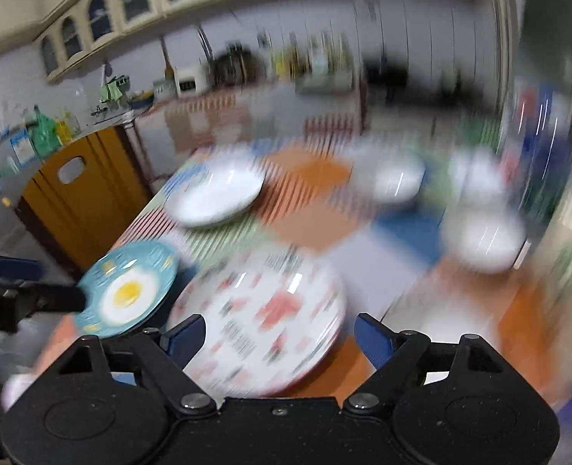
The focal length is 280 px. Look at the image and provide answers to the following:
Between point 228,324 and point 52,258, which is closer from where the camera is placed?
point 228,324

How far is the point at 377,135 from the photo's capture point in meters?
1.337

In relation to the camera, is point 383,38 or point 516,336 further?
point 383,38

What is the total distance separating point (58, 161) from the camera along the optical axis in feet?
1.787

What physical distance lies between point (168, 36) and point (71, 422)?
217.6 cm

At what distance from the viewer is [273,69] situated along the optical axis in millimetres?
1597

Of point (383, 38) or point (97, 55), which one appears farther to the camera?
point (97, 55)

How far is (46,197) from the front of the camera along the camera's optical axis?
50.7cm

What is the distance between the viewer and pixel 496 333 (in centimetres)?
25.9

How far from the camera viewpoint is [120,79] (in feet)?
5.533

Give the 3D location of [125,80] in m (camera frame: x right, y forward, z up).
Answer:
(-1.224, 1.721, 1.210)

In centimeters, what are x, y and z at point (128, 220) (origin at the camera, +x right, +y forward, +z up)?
(-46.3, 75.0, 4.1)

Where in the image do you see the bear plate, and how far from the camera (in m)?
[267, 317], 0.334 m

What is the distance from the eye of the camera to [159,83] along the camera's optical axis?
1.637 meters

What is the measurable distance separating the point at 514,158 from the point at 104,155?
948mm

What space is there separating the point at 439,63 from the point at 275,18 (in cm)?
101.9

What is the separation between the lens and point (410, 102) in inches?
48.62

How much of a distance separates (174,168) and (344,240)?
1.576 meters
